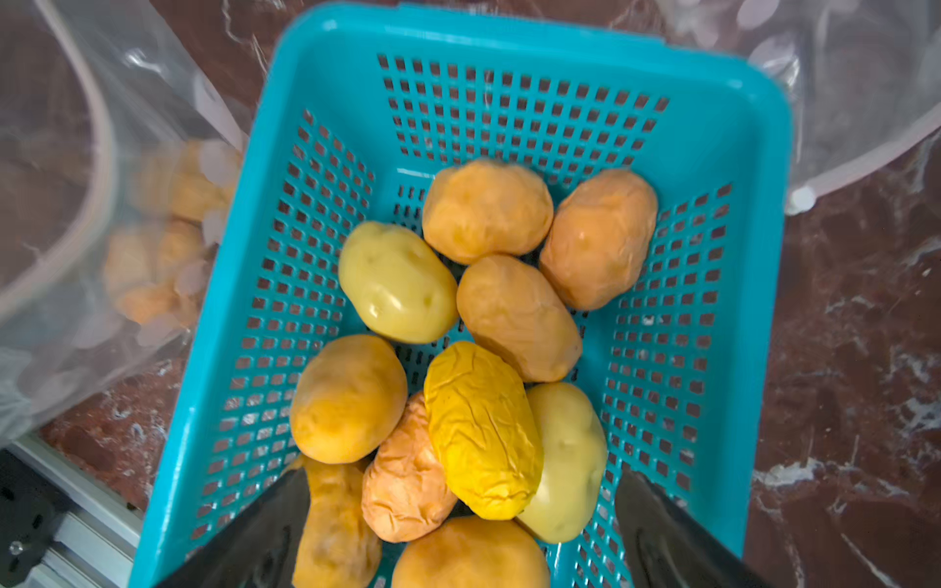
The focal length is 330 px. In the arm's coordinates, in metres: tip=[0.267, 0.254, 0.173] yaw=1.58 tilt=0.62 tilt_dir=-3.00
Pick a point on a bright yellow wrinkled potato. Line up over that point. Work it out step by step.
Bright yellow wrinkled potato: at (480, 429)
Where the gripper would land: (474, 429)
Error right in the image ~ 0.003 m
Error up in the image ~ 0.000 m
Image right, in the arm's axes = (cos(yaw), sin(yaw)) = (cos(1.58), sin(1.58)) = (-0.009, 1.000)
Image up, in the arm's axes = (-sin(yaw), cos(yaw)) = (-1.000, -0.009)
Move = error right * image right + error up * image up = 0.003 * (-0.009, 1.000) + 0.000 * (-1.000, -0.009) = (0.000, 0.003) m
Goal = tip + move = (0.267, 0.254) + (0.000, 0.003) = (0.267, 0.257) m
Distance to move = sqrt(0.000**2 + 0.003**2) = 0.003 m
Lined up already (within 0.02 m)? 0.003 < 0.02, so yes
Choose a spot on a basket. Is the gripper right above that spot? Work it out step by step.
Basket: at (508, 29)
Where the gripper would land: (474, 429)
Error right in the image ~ 0.018 m
Error up in the image ~ 0.189 m
Image right, in the arm's axes = (cos(yaw), sin(yaw)) = (cos(1.58), sin(1.58)) = (-0.009, 1.000)
Image up, in the arm's axes = (-sin(yaw), cos(yaw)) = (-1.000, -0.009)
Move = error right * image right + error up * image up = 0.018 * (-0.009, 1.000) + 0.189 * (-1.000, -0.009) = (-0.189, 0.016) m
Goal = tip + move = (0.267, 0.254) + (-0.189, 0.016) = (0.078, 0.270) m
Distance to move = sqrt((-0.189)**2 + 0.016**2) = 0.190 m
Lined up (within 0.02 m)? 0.190 >= 0.02, so no
